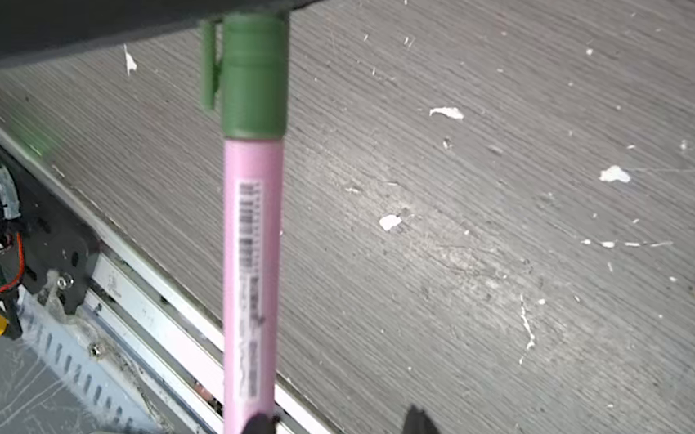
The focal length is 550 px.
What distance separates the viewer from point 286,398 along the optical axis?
34.0cm

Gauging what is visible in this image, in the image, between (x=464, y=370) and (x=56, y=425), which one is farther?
(x=56, y=425)

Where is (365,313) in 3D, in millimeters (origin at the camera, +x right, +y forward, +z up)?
(9, 303, -46)

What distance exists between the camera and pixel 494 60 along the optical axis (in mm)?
241

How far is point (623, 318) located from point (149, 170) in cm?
27.6

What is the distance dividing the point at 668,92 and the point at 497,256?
9.8cm

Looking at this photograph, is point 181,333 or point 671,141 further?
point 181,333

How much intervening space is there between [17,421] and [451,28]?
0.45m

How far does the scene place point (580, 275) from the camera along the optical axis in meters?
0.25

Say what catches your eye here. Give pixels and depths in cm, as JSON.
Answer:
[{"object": "pink pen", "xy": [251, 243], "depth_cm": 10.8}, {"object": "desk", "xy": [526, 57], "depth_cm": 23.5}]

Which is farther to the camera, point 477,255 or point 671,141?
point 477,255

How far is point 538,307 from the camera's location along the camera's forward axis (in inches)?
10.30

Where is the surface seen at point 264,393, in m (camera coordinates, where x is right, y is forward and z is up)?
(-0.017, 0.115, -0.032)

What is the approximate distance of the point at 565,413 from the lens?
26.9cm

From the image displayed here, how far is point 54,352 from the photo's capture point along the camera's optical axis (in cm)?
42.5

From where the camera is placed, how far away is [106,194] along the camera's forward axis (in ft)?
1.22

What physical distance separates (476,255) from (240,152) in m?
0.18

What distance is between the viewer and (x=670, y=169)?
0.732 feet
